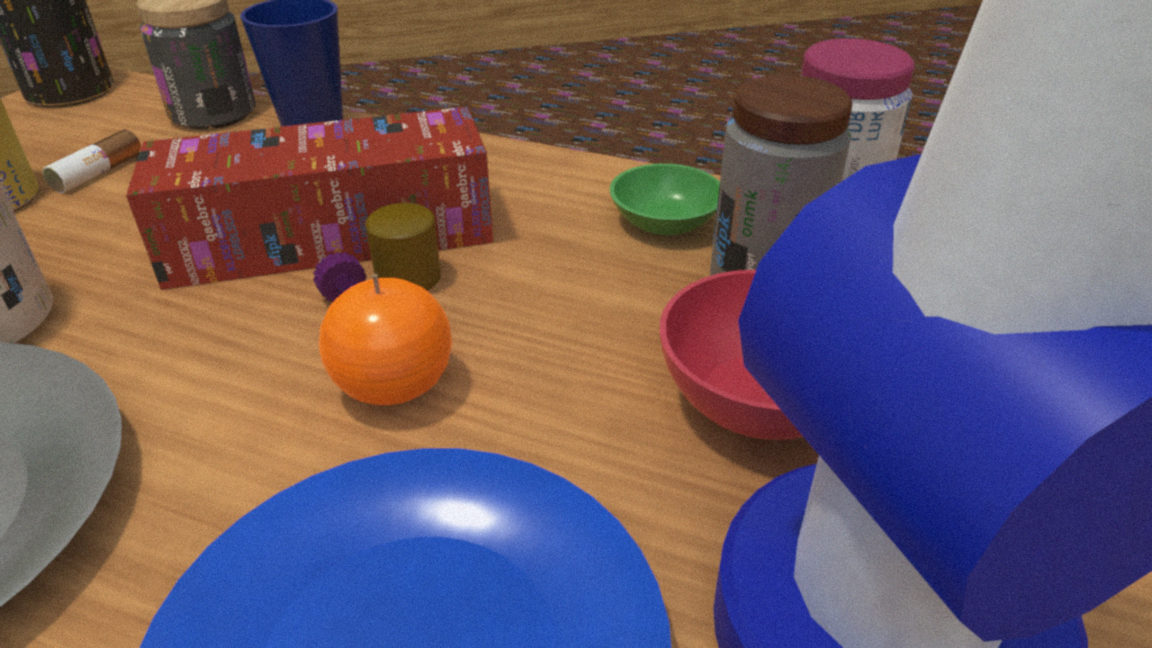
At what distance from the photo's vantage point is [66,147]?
0.674m

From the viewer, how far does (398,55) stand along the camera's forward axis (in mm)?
3420

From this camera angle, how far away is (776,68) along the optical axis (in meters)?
3.337

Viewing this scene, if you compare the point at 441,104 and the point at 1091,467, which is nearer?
the point at 1091,467

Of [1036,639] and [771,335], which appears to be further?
[1036,639]

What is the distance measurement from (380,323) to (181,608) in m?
0.145

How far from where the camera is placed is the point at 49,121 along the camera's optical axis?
0.714 m

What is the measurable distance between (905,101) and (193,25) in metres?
0.521

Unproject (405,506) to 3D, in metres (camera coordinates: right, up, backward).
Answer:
(-0.075, -0.080, -0.370)

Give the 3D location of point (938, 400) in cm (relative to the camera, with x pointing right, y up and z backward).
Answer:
(8.8, -1.9, -20.5)

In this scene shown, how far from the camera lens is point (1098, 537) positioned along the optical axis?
21.2 centimetres

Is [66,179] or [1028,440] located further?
[66,179]

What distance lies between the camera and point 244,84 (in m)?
0.700

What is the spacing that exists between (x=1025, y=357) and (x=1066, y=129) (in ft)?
0.170

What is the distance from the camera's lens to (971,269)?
0.664 ft

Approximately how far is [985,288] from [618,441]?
0.236 metres

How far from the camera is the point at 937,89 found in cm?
316.8
